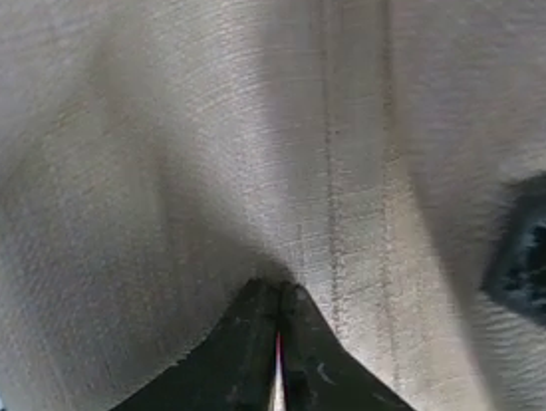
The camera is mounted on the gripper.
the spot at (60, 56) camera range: 0.106 meters
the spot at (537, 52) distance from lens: 0.093 meters
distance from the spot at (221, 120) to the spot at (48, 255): 0.035 meters
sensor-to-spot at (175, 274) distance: 0.134 meters
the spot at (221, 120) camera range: 0.125 meters
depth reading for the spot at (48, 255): 0.122 meters
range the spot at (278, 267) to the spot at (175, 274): 0.019 meters
